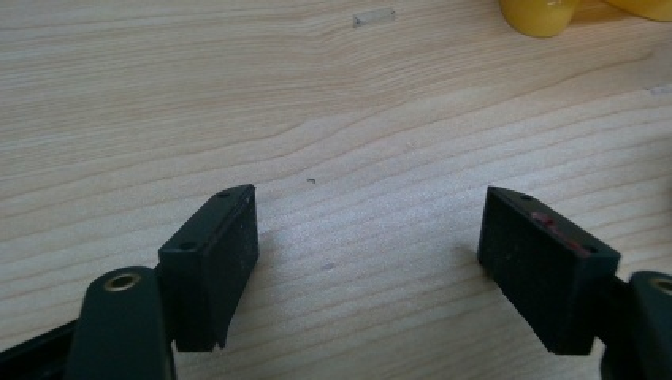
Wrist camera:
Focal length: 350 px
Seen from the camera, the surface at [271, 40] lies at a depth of 15 cm.
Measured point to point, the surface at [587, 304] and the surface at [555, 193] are 6 cm apart.
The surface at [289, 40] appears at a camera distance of 15 cm.
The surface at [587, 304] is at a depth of 6 cm.
